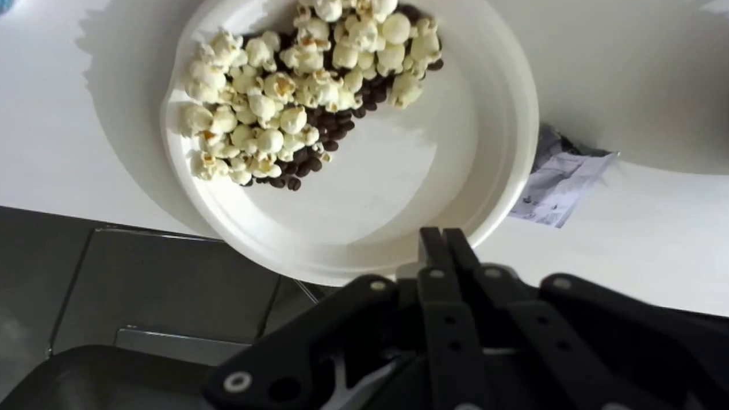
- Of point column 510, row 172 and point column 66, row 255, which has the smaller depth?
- point column 510, row 172
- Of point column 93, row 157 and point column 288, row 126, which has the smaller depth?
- point column 288, row 126
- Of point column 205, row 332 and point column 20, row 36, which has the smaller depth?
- point column 20, row 36
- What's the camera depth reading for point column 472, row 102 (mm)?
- 250 mm
